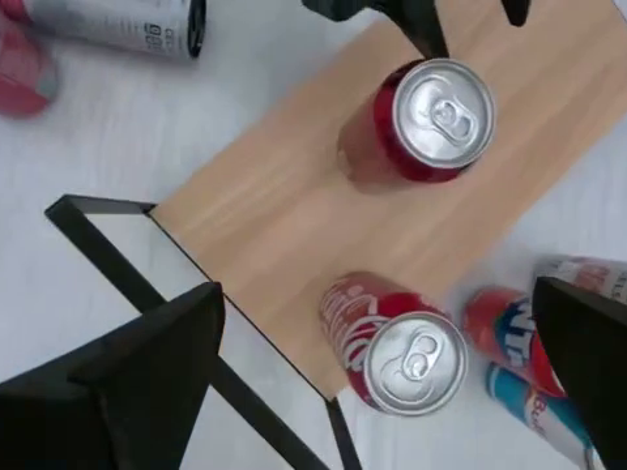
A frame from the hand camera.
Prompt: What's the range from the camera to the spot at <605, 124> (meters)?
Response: ~0.350 m

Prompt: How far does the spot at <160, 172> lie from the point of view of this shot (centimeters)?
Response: ~35.1 cm

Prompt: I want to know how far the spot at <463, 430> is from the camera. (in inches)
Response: ~15.3 in

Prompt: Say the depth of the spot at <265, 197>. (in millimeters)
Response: ~318 mm

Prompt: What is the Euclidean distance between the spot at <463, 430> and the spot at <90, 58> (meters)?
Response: ~0.454 m

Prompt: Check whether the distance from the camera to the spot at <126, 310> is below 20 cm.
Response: No

